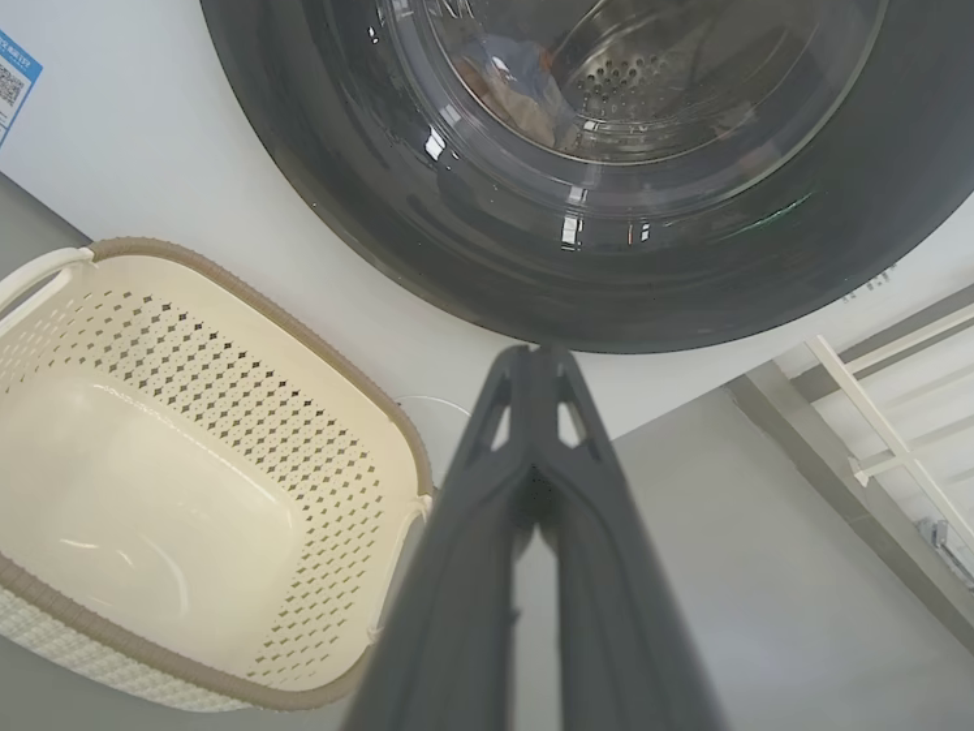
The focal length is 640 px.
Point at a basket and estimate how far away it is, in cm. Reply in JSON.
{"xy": [162, 498], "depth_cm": 48.1}
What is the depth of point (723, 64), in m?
0.395
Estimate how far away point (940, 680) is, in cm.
179.1
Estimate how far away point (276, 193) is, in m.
0.469
